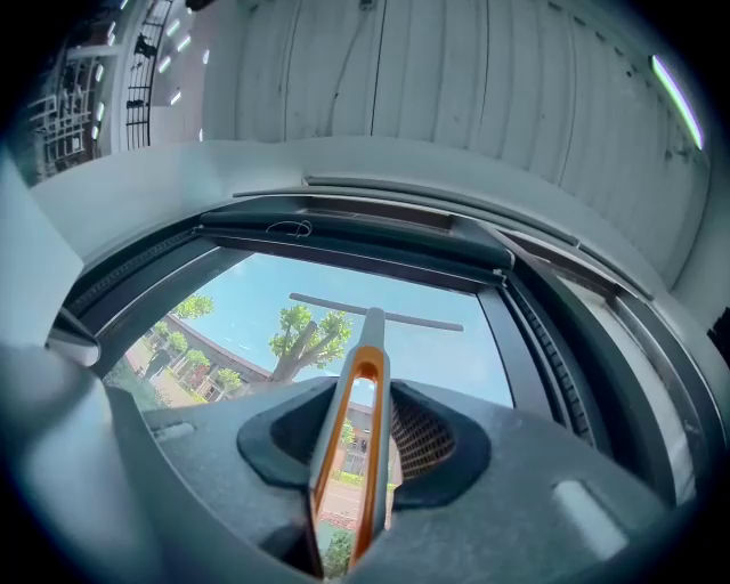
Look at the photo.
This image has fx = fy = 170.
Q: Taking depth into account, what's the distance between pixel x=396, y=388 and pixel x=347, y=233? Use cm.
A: I'd say 28.6 cm.
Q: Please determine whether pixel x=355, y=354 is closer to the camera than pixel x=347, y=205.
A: yes
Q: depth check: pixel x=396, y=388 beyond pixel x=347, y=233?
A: no
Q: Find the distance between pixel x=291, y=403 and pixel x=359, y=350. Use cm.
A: Close to 5.2 cm.
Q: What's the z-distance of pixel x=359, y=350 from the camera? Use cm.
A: Approximately 10.5 cm.
